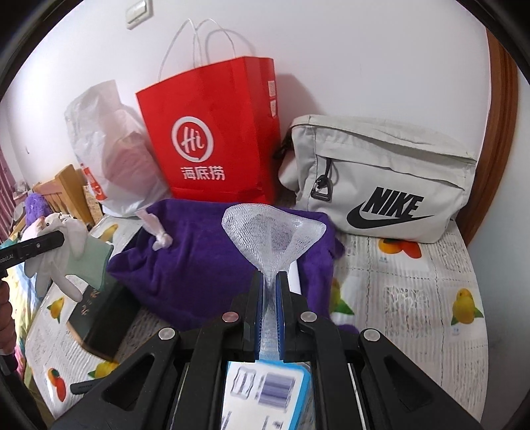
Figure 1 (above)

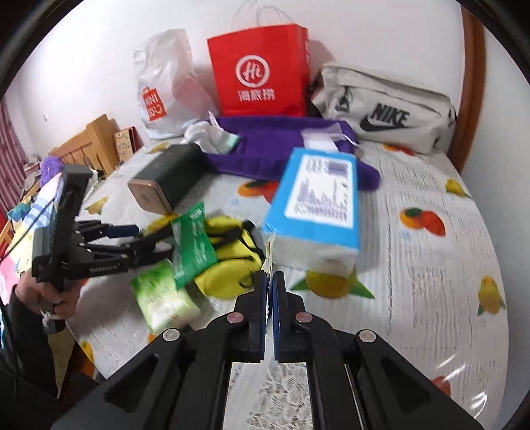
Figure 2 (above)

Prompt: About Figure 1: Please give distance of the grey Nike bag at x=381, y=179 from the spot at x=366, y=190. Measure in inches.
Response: 1.1 inches

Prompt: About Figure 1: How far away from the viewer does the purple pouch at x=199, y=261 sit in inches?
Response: 12.1 inches

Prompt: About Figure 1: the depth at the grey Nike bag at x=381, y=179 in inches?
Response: 9.8 inches

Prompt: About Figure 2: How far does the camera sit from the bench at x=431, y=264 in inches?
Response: 7.4 inches

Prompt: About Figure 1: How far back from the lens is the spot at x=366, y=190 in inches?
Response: 10.3 inches

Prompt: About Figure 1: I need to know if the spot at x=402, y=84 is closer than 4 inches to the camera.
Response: no

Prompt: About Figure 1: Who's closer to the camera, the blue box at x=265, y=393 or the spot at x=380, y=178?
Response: the blue box at x=265, y=393

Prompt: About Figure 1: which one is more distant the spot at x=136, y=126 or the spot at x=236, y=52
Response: the spot at x=136, y=126

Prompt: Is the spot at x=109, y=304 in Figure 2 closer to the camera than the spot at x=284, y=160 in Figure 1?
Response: yes

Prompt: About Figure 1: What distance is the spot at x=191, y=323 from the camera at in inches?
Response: 7.9 inches

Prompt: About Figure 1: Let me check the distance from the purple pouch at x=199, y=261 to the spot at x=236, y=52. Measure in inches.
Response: 15.3 inches

